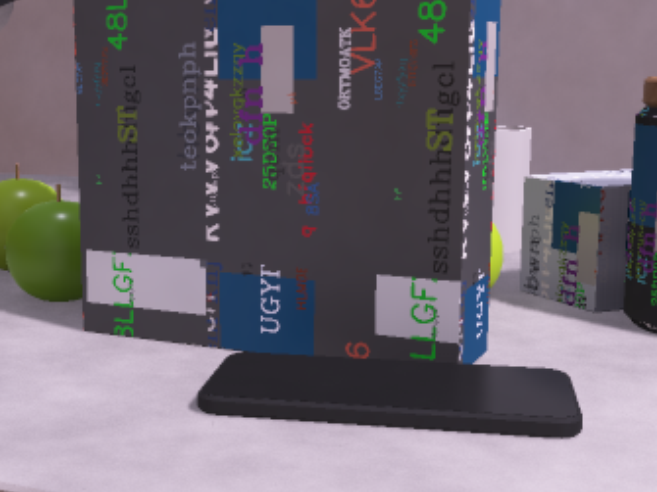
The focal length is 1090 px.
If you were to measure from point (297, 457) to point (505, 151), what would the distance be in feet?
1.53

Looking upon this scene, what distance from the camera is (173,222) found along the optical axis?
21.34 inches

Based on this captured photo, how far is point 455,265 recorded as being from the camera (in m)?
0.49

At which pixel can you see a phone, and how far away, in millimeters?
(395, 394), 447 millimeters

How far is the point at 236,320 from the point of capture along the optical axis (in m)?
0.54

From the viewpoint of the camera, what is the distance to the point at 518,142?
0.82 m

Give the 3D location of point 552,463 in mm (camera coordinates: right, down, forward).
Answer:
(78, 77, 399)

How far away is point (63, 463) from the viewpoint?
382 millimetres

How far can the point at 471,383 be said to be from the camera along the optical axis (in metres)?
0.47

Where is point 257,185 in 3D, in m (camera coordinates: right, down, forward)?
(-0.034, -0.029, 0.522)

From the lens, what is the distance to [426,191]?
0.49 meters

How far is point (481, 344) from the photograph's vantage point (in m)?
0.54
